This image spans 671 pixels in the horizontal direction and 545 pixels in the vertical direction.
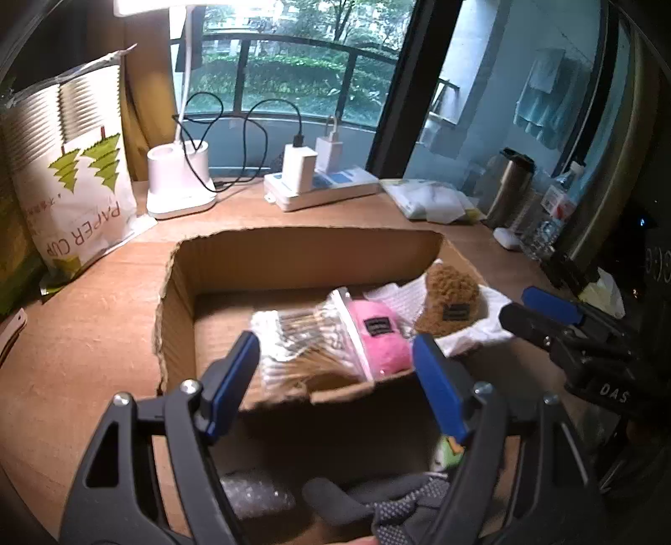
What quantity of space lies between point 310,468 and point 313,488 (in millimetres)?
36

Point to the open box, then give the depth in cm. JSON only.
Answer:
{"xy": [269, 256], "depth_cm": 21.6}

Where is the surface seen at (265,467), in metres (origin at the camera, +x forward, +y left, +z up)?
(0.133, 0.046, -0.135)

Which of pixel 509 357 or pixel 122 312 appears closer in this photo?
pixel 122 312

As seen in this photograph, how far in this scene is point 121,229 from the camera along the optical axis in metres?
0.227

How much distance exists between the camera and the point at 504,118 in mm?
1446

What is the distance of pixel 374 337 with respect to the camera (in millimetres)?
190

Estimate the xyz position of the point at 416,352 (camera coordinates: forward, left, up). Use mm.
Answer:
(110, -38, -38)

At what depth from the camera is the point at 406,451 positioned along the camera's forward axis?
159 millimetres

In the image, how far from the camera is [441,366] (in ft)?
0.283

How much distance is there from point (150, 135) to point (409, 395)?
46.7 cm

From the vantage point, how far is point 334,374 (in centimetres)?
16.7

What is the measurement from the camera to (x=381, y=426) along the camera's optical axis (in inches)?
6.75

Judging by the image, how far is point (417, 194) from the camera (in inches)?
16.35

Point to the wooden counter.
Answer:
(84, 319)

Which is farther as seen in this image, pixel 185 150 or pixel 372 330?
pixel 185 150

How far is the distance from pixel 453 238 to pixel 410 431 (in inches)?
12.59

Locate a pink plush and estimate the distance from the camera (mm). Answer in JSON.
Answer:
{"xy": [382, 336], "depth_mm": 193}

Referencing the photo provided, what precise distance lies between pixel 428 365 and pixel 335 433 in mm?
111

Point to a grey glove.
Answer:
[378,499]

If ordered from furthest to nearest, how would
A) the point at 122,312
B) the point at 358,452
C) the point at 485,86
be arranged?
the point at 485,86
the point at 122,312
the point at 358,452
